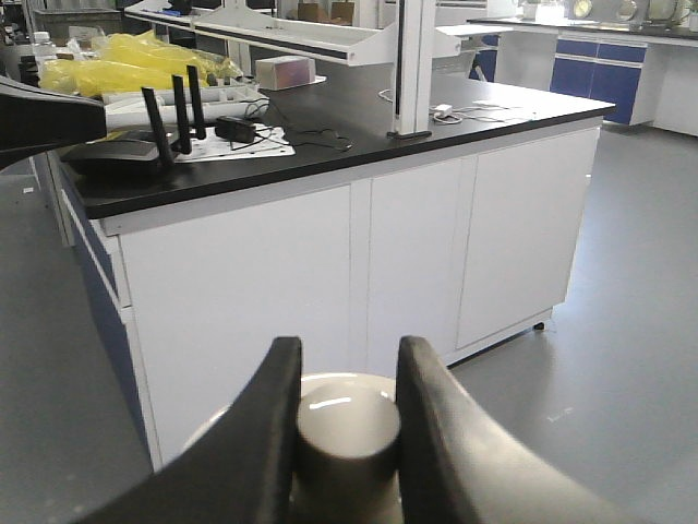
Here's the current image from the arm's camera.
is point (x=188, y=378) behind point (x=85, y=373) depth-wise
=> no
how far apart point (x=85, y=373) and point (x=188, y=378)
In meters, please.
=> approx. 0.73 m
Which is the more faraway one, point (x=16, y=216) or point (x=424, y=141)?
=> point (x=16, y=216)
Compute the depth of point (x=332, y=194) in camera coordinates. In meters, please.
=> approx. 1.18 m
